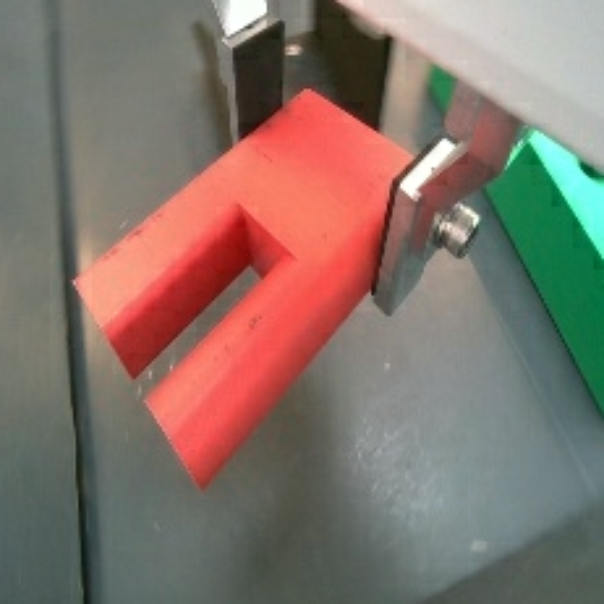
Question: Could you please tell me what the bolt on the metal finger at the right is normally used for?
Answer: A bolt like that is normally used to fasten parts together.

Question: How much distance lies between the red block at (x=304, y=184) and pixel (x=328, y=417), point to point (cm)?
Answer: About 11.7 cm apart.

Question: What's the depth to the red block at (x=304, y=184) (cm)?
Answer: It's roughly 14.3 cm from the lens.

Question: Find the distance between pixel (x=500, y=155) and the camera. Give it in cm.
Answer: 10.0 cm from the camera.

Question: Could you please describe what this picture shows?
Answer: A red U-shaped block is held between two metal gripper fingers above a grey surface, with part of a green object visible on the right.

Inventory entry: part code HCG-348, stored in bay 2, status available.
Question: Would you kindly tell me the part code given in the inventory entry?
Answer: The part code is HCG-348.

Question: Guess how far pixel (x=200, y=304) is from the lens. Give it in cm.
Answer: Close to 14.4 cm.

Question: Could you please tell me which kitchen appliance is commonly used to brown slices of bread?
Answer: A toaster.

